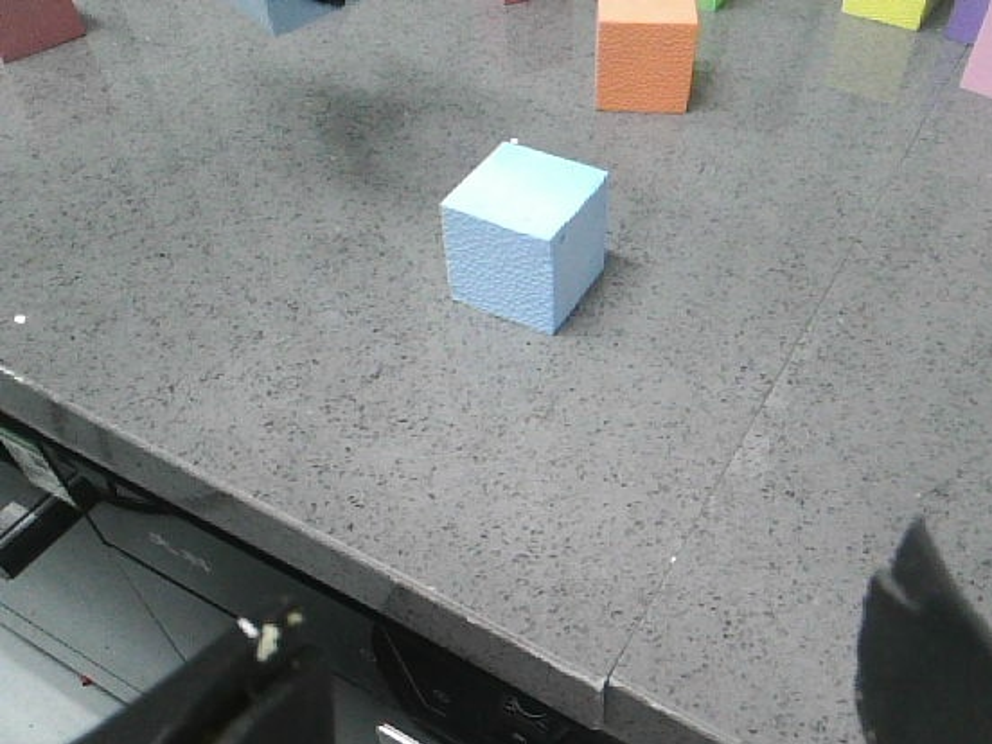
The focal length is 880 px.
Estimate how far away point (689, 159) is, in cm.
54.6
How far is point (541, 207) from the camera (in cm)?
40.9
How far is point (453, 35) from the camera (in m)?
0.645
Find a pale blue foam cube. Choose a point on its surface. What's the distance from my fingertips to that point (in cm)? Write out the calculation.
Where the fingertips would meet: at (592, 653), depth ≈ 11.7 cm
Pale blue foam cube: at (525, 220), depth ≈ 40.3 cm
Forward = object depth - fingertip depth = 40.3 - 11.7 = 28.6 cm
Right of the fingertips ≈ -2.3 cm
Down from the fingertips ≈ -11.8 cm
Straight-line distance = √(forward² + right² + down²) = √(28.6² + (-2.3)² + (-11.8)²) = 31.0 cm
